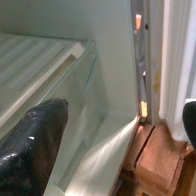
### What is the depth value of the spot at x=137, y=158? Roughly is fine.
Close to 47 cm.

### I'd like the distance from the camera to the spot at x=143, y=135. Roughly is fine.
I'd estimate 50 cm.

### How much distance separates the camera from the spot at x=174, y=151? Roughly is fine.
The depth is 46 cm.

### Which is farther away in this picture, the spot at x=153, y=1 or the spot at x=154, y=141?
It would be the spot at x=154, y=141.

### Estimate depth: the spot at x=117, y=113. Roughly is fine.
About 50 cm.

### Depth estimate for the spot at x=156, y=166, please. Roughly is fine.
I'd estimate 44 cm.

